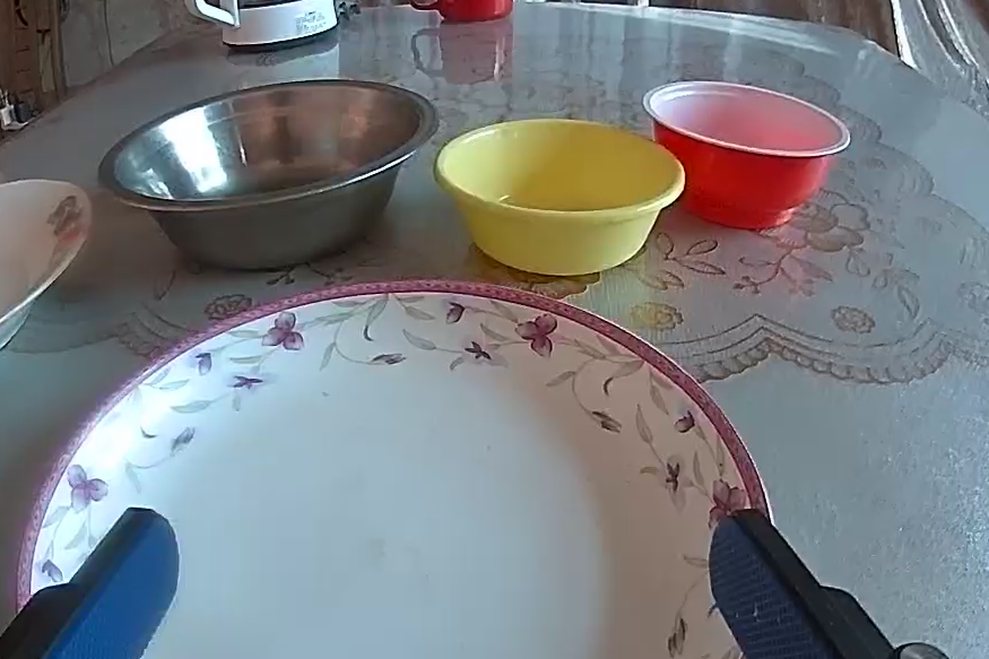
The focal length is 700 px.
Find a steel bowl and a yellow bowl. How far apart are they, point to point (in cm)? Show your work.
Steel bowl: at (271, 168), depth ≈ 37.7 cm
Yellow bowl: at (558, 193), depth ≈ 35.4 cm
Offset across the image ≈ 15.7 cm
Depth offset = 37.7 - 35.4 = 2.3 cm
Straight-line distance = √(offset across the image² + depth offset²) = √(15.7² + 2.3²) = 15.9 cm
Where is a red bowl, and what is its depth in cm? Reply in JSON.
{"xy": [748, 152], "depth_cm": 29.7}
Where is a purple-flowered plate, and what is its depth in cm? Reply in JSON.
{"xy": [390, 573], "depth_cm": 18.2}
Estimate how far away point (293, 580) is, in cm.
18.0
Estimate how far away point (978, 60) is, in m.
1.377
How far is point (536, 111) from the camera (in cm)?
49.2
